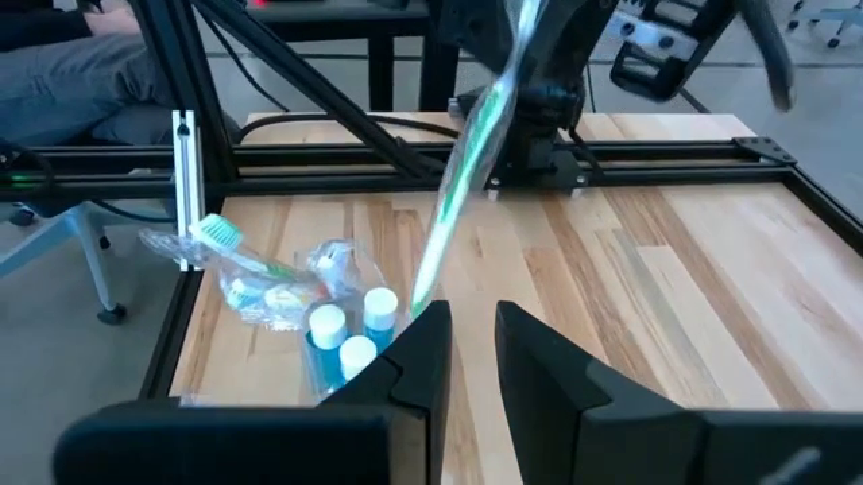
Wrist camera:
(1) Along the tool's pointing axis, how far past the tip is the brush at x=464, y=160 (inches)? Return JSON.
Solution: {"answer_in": 3.0}
